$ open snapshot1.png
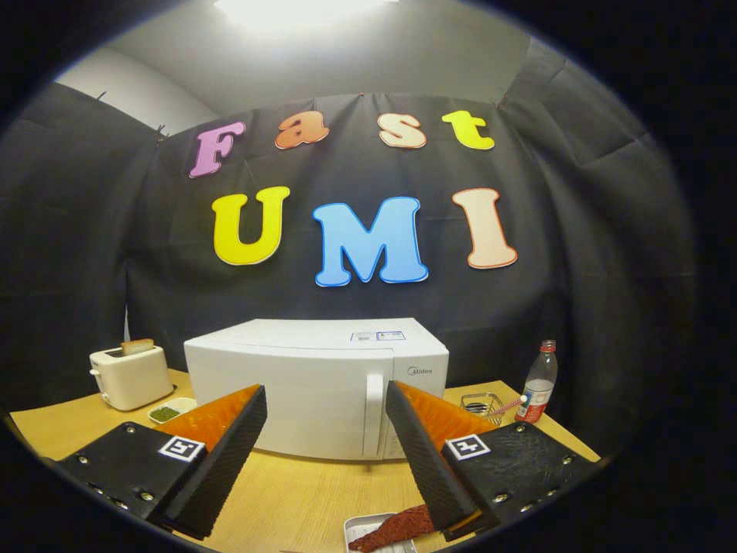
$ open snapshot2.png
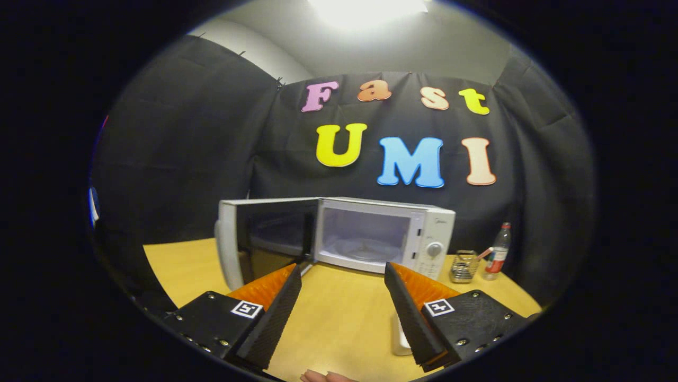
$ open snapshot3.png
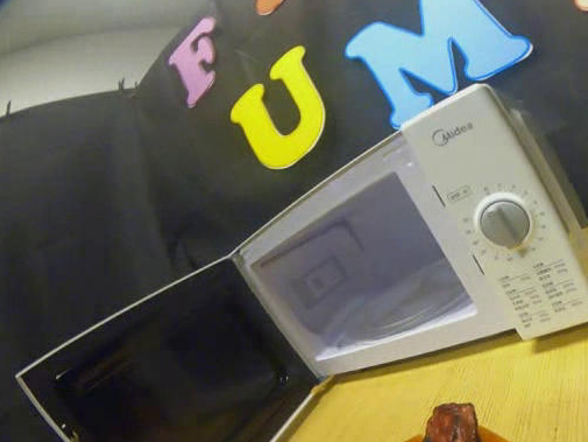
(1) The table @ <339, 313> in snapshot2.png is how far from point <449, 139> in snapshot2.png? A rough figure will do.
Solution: Looks like 96 centimetres.
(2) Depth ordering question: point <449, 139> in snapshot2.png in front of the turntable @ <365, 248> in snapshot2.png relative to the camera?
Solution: no
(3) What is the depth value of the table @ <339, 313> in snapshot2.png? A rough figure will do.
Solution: 27 centimetres.
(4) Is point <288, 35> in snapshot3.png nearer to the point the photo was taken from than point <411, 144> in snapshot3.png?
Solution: no
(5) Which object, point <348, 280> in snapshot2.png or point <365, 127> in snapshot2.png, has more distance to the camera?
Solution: Point <365, 127> in snapshot2.png is further.
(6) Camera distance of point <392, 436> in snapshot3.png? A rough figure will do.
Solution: I'd say 26 centimetres.
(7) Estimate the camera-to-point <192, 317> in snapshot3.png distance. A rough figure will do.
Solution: Estimated at 44 centimetres.
